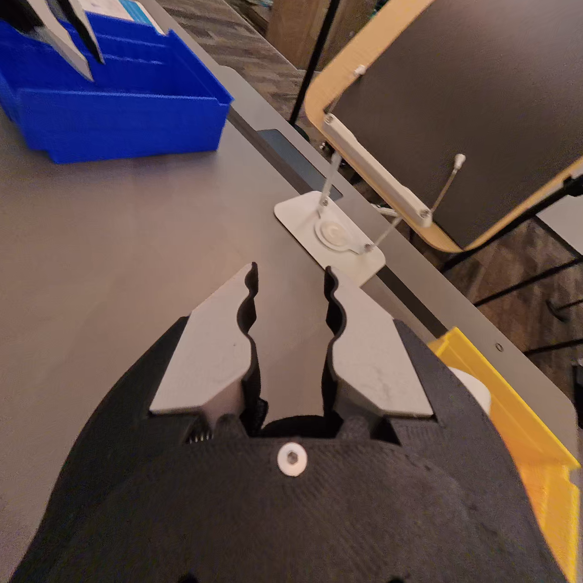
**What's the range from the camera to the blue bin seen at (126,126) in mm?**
359 mm

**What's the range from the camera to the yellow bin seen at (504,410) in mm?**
340 mm

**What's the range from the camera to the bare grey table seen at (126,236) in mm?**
339 mm

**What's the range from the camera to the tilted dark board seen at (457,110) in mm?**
330 mm

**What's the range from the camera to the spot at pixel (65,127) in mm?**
317 mm

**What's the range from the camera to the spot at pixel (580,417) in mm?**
1644 mm

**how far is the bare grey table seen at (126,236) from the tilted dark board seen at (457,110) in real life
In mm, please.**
483 mm

